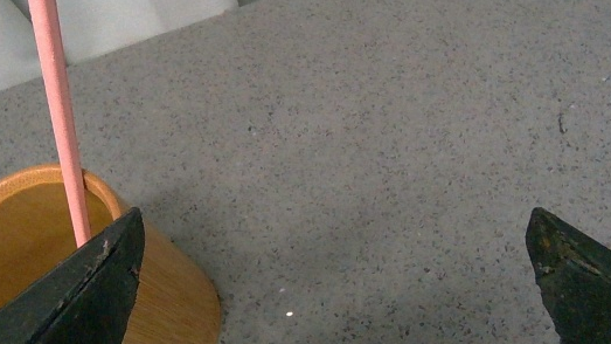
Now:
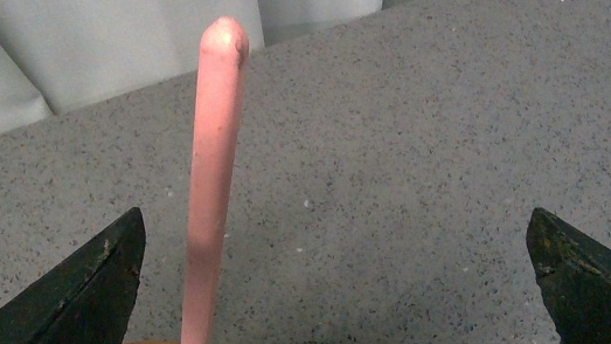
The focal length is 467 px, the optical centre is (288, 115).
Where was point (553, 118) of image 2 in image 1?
[476, 57]
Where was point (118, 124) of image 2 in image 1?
[111, 71]
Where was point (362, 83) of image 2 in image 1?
[312, 33]
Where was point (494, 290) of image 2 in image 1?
[393, 194]
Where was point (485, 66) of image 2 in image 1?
[424, 14]
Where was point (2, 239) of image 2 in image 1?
[20, 156]
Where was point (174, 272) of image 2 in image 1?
[141, 178]
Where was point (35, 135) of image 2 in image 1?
hidden
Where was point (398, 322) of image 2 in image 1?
[309, 216]
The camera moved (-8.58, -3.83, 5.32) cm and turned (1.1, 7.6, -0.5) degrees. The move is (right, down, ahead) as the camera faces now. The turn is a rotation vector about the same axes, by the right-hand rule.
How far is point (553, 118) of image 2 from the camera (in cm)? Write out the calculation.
In image 1: (476, 57)
Lens distortion: small
Without the rotation = (476, 57) rotated by (-1.1, -7.6, 0.5) degrees = (407, 70)
Disparity in x = 407 - 553 = -146 px
Pixels from centre = 407 - 288 = 119 px
Depth = (focal length * move right - pixels from centre * move ahead) / disparity = (467 * (-8.58) - 119 * 5.32) / (-146) = (-4006.86 - 633.08) / (-146) = -4639.94 / (-146) = 31.8 cm
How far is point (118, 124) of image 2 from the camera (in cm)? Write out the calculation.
In image 1: (111, 71)
Lens distortion: small
Without the rotation = (111, 71) rotated by (-1.1, -7.6, 0.5) degrees = (37, 76)
Disparity in x = 37 - 118 = -81 px
Pixels from centre = 37 - 288 = -251 px
Depth = (focal length * move right - pixels from centre * move ahead) / disparity = (467 * (-8.58) - (-251) * 5.32) / (-81) = (-4006.86 - (-1335.32)) / (-81) = -2671.54 / (-81) = 33.0 cm
